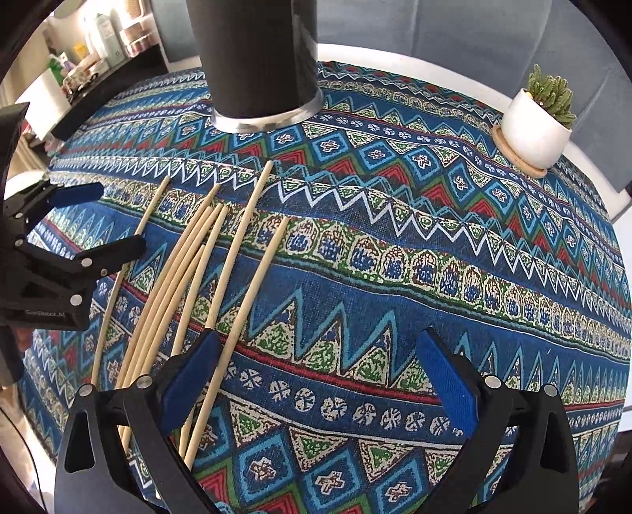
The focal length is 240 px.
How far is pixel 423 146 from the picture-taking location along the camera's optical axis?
17.0 cm

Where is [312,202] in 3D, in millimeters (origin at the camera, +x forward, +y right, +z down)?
(149, -2, -38)

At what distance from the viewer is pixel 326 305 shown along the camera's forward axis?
0.123m

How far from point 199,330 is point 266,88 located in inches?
7.16

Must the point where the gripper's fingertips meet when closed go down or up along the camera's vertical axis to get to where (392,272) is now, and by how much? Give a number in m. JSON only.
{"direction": "up", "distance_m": 0.031}

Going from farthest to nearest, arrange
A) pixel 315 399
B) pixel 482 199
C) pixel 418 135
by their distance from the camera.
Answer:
pixel 418 135
pixel 482 199
pixel 315 399

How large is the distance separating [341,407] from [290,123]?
8.38 inches

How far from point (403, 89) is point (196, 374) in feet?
1.068

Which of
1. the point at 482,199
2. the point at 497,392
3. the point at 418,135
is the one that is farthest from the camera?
the point at 418,135

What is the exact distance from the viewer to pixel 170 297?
12.3 centimetres

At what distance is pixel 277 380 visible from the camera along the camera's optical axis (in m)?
0.108

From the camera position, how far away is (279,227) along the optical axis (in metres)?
0.142

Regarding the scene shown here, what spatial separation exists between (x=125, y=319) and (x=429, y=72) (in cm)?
51.1

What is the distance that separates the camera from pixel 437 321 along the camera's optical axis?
0.385ft

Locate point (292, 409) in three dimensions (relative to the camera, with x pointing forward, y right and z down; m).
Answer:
(0.101, -0.011, 0.070)

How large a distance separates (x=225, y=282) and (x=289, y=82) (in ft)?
0.538

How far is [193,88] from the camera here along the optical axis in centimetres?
25.1

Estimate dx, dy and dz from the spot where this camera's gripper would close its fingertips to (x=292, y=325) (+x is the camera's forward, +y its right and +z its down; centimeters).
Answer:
(-1.0, -1.3, -0.5)

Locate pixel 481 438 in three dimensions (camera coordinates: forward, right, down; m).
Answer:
(0.042, 0.046, 0.049)

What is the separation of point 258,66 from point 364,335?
198 millimetres

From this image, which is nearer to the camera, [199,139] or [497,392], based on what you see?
[497,392]

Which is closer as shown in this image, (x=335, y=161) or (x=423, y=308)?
(x=423, y=308)

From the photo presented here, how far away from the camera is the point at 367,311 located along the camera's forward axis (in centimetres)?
12.1

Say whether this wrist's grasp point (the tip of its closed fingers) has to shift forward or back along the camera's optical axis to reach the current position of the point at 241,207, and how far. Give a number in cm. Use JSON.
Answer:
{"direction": "forward", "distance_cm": 2.0}

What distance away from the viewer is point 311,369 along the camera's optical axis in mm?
110

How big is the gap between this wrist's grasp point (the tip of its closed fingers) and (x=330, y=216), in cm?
6.6

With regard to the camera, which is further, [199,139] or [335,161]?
[199,139]
